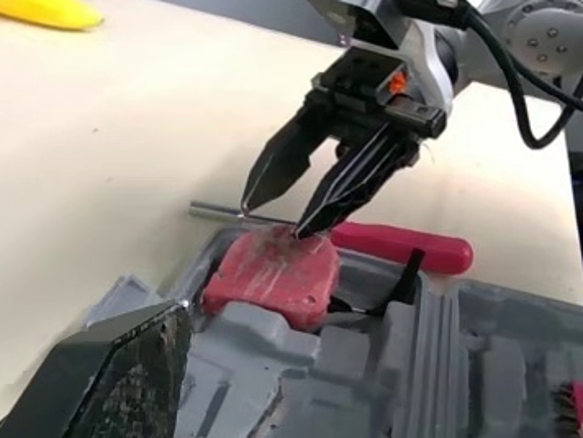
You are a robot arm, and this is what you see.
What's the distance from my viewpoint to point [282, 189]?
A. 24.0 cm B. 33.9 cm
B
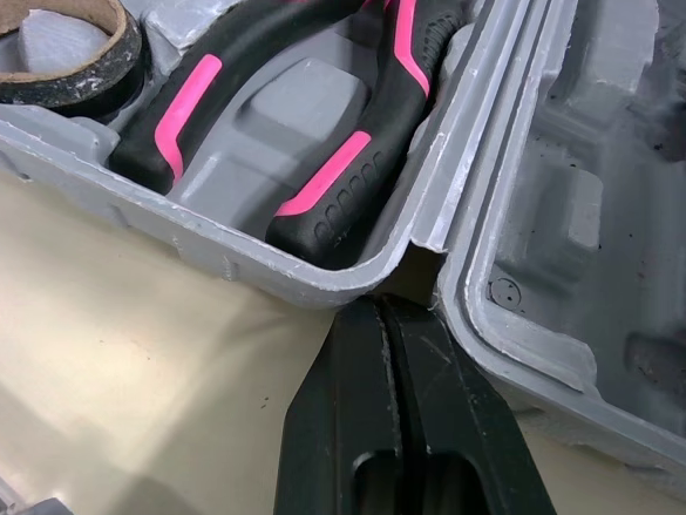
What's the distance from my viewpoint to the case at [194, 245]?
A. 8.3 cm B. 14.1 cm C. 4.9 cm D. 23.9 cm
A
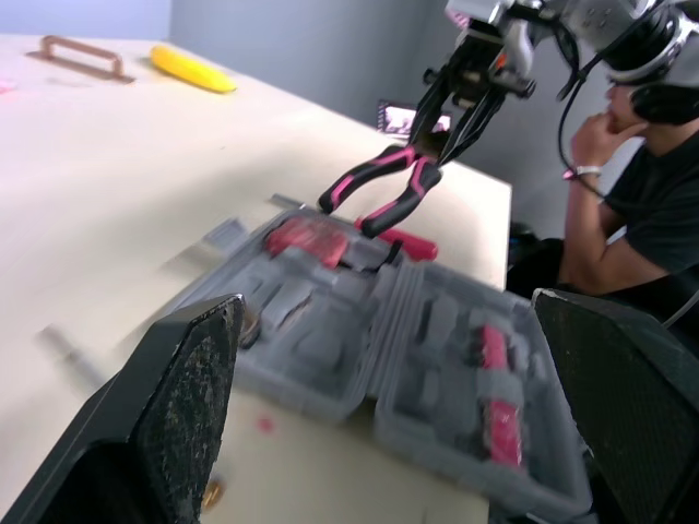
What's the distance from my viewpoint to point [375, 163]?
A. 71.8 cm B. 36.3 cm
B
